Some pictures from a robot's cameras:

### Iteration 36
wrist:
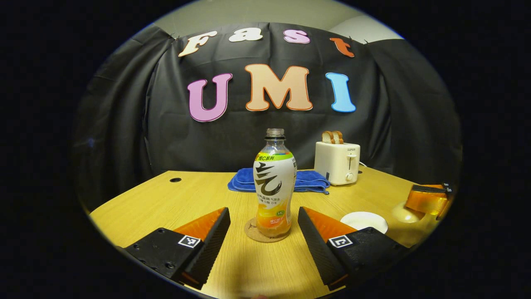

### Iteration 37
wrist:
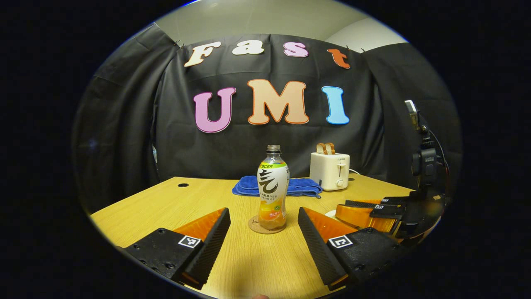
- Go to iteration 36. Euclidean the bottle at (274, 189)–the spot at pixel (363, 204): 0.29 m
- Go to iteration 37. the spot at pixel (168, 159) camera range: 0.65 m
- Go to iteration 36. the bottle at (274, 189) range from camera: 0.16 m
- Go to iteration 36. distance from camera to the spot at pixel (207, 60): 0.61 m
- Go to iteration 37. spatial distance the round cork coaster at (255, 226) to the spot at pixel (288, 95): 0.75 m
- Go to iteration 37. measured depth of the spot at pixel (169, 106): 0.64 m
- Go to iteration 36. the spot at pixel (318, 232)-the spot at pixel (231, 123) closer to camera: The spot at pixel (318, 232)
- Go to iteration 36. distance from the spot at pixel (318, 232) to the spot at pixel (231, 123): 0.65 m
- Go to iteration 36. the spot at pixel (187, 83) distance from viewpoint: 0.62 m
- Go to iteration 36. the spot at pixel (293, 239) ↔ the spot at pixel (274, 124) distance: 0.57 m
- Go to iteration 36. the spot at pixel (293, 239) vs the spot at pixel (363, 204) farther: The spot at pixel (363, 204)
